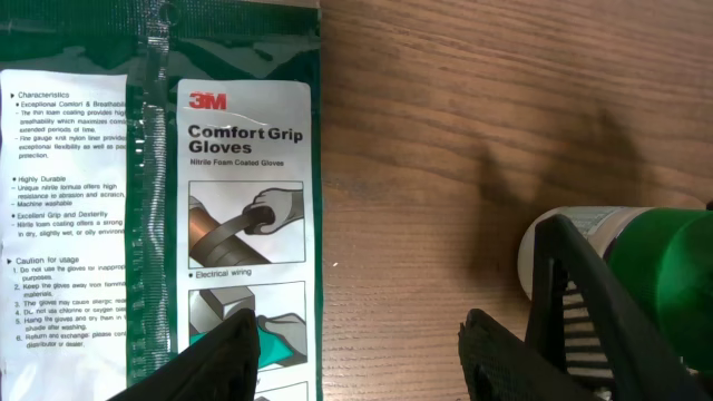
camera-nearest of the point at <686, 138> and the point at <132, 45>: the point at <132, 45>
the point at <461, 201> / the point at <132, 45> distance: 18.3 centimeters
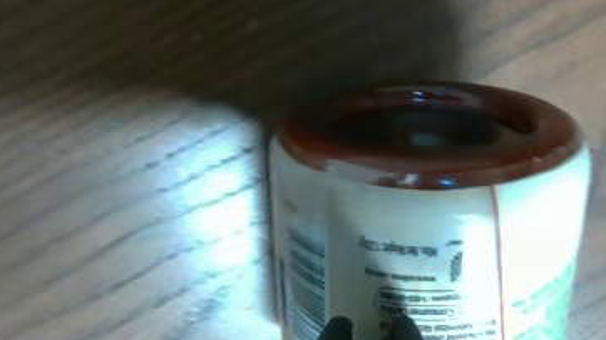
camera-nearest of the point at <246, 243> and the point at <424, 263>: the point at <424, 263>
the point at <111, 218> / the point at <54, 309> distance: 3.0 centimeters
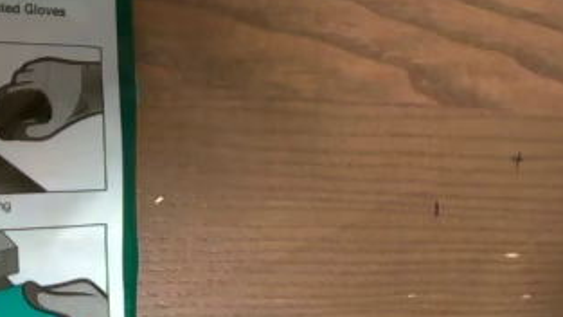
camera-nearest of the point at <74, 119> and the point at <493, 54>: the point at <74, 119>
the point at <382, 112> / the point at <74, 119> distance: 10.2 centimeters
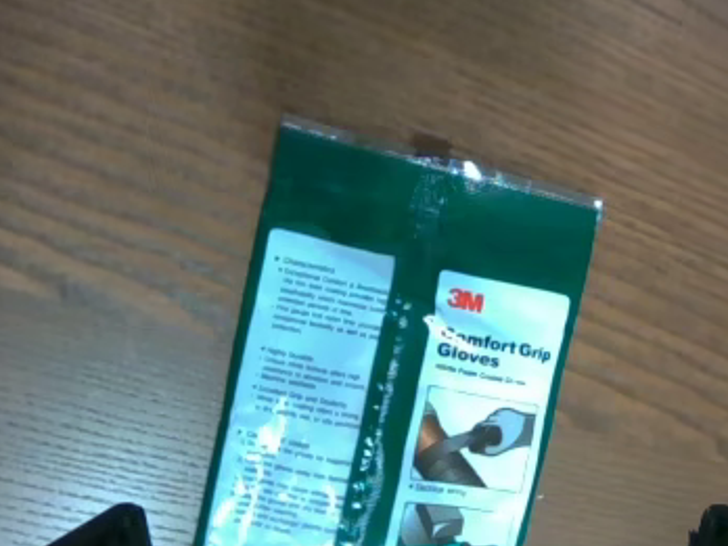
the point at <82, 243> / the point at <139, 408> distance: 6.7 centimeters
